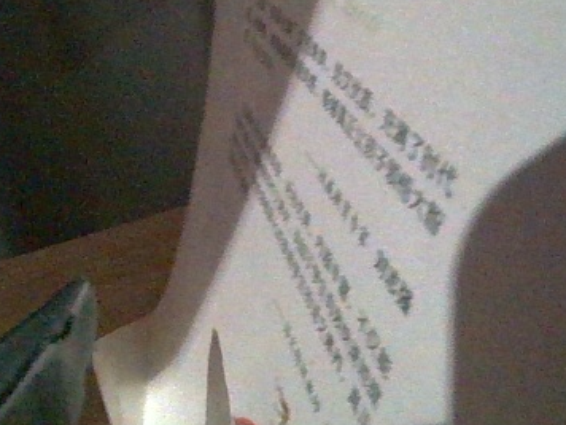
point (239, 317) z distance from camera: 0.13m
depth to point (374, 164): 0.08m
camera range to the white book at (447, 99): 0.07m
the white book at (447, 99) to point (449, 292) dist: 0.02m
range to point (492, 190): 0.07m
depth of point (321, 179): 0.10m
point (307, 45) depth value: 0.10m
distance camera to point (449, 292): 0.07m
